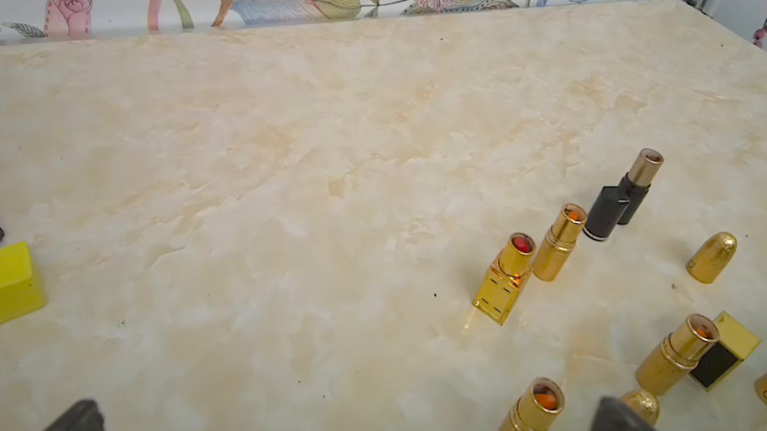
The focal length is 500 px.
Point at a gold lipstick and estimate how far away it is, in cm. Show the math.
Location: (559, 241)
Edges: (540, 279), (578, 206)
Size in the image = √((578 - 540)² + (279 - 206)²) = 82 px
True size ≈ 5.9 cm
Distance from the camera = focal length · true size / size in the image = 500 · 5.9 / 82 = 36.0 cm
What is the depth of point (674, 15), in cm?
73.1
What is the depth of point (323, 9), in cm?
64.4
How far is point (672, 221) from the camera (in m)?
0.419
